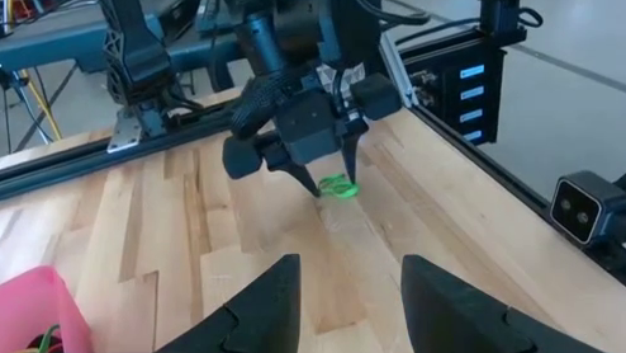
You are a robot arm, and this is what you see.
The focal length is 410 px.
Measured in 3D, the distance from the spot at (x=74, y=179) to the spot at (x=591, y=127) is 211 centimeters.
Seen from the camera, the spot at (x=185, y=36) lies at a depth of 95 centimeters.
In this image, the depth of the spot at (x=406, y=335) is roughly 30 centimeters.
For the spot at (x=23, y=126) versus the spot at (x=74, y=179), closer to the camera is the spot at (x=74, y=179).
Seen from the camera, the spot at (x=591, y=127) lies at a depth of 190 centimeters.
